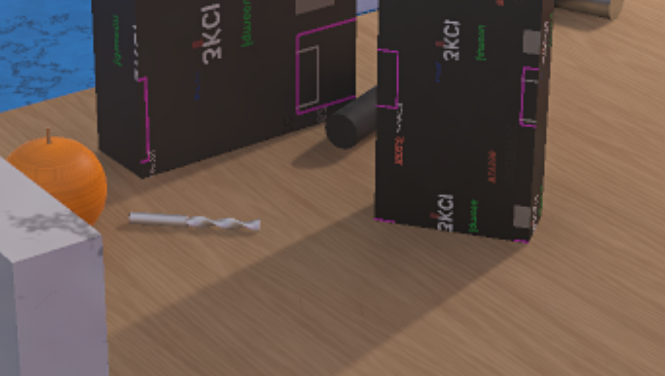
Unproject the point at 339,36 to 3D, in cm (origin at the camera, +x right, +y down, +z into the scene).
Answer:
(0.5, -10.1, 130.5)

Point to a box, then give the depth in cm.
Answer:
(463,78), 114.1 cm

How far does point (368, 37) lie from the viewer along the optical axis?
4.786ft

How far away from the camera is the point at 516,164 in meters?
1.155

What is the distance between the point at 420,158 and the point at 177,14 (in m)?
0.179

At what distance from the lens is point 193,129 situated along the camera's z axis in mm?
1258

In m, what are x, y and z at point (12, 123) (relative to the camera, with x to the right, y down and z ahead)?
(-0.216, -0.043, 1.321)

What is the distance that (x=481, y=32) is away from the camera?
112.5 cm

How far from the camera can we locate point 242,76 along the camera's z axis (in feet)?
4.156

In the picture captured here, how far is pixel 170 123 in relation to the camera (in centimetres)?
124.4

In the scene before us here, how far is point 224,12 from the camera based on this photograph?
1.238 meters

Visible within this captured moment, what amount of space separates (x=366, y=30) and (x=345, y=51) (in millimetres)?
162

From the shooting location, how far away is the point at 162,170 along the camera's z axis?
49.40 inches
